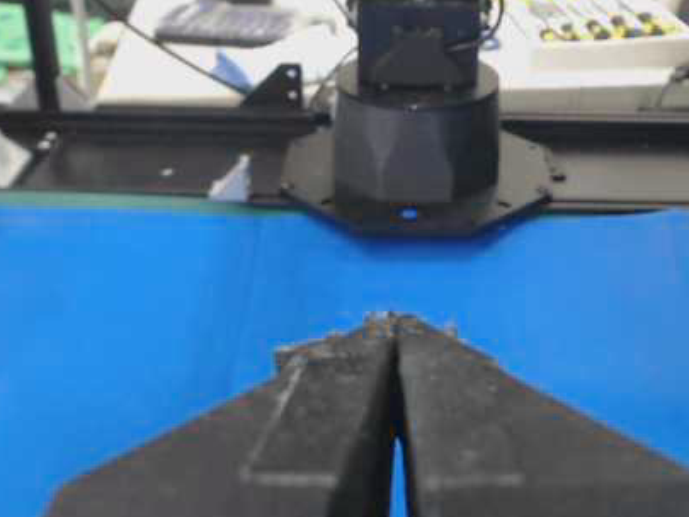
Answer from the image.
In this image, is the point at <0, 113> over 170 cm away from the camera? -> No
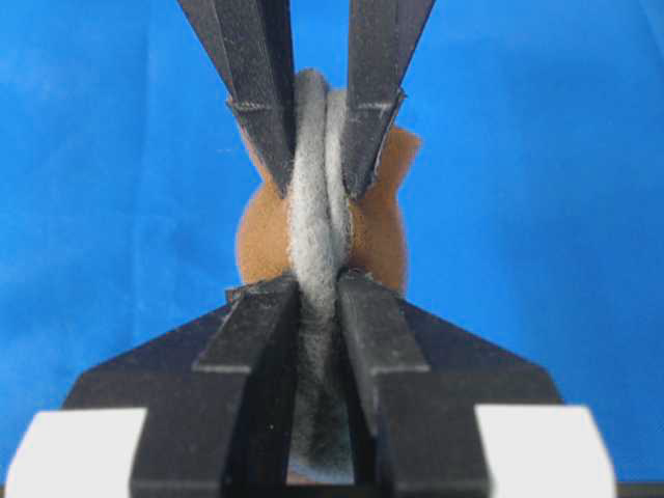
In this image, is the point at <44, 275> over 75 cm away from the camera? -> No
